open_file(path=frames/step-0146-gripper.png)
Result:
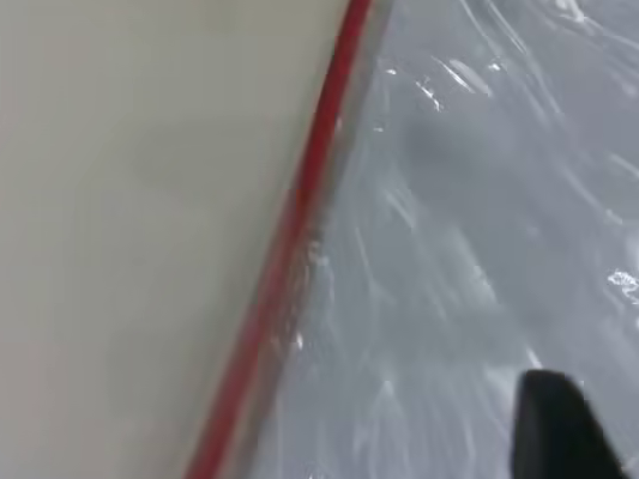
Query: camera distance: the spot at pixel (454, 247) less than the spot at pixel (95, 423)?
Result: No
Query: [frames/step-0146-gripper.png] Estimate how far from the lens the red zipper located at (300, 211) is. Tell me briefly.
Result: Roughly 29.1 cm from the viewpoint.
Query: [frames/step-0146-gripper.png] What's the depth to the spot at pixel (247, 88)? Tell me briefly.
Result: The spot at pixel (247, 88) sits about 32.3 cm away.
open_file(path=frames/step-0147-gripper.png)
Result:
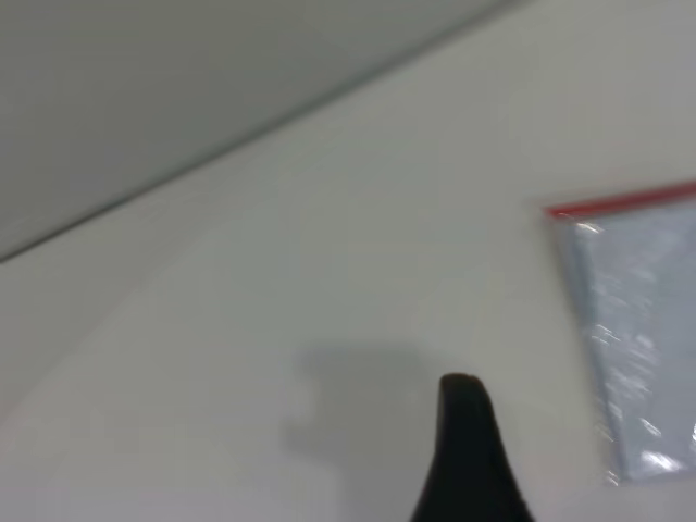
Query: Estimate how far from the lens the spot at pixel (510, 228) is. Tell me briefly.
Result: It's about 60.3 cm away.
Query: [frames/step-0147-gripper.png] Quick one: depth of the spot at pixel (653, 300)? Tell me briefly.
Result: Roughly 57.6 cm from the viewpoint.
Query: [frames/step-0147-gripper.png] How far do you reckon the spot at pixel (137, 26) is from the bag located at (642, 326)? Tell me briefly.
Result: The distance is about 45.4 cm.
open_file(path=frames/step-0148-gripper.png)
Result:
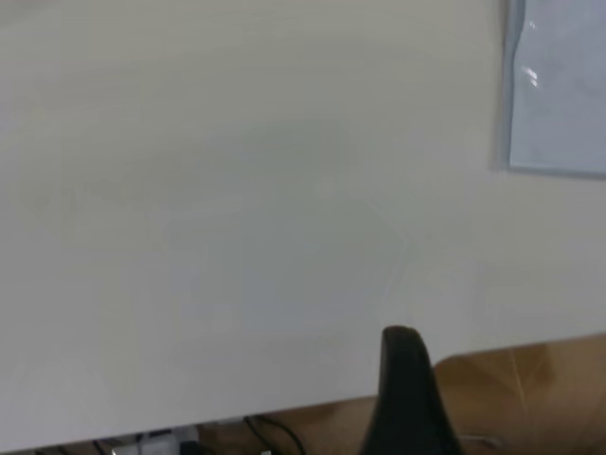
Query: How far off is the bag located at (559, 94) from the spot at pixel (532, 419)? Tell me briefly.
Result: Somewhere around 92.6 cm.
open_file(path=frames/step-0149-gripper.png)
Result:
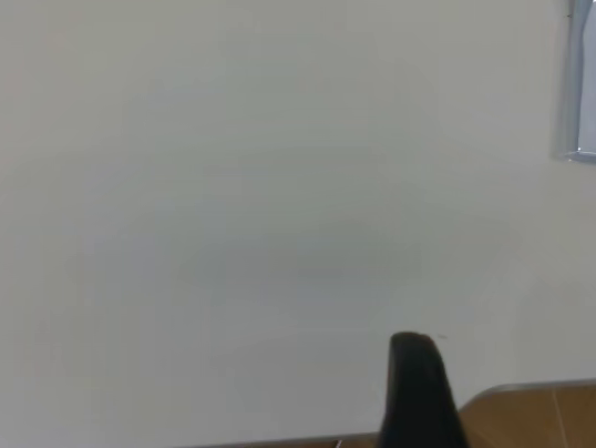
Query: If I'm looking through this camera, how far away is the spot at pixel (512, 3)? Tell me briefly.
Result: Around 60.5 cm.
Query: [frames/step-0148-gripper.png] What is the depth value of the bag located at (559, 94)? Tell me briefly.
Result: I'd say 58.8 cm.
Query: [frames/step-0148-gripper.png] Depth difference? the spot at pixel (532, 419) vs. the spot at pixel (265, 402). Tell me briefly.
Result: 77.4 cm farther.
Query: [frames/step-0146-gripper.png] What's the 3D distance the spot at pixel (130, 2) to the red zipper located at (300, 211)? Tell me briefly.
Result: 13.2 cm or so.
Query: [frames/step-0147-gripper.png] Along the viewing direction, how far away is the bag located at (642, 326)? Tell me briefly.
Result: It's 57.1 cm away.
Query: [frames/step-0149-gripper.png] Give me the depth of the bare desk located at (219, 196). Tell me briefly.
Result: 53.4 cm from the camera.
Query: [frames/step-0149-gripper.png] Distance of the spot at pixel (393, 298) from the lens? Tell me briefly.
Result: Depth: 49.0 cm.
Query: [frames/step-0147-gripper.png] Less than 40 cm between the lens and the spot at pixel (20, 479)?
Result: No
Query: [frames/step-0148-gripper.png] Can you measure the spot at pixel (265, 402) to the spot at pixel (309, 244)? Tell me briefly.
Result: Roughly 15.2 cm in a straight line.
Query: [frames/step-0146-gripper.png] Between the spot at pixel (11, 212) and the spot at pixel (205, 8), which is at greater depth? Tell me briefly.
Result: That would be the spot at pixel (205, 8).
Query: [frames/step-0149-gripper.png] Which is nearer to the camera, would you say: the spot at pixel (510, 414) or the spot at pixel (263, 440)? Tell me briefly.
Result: It looks like the spot at pixel (263, 440) is nearer.
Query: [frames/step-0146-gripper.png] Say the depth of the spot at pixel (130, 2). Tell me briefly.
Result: Estimated at 33.9 cm.
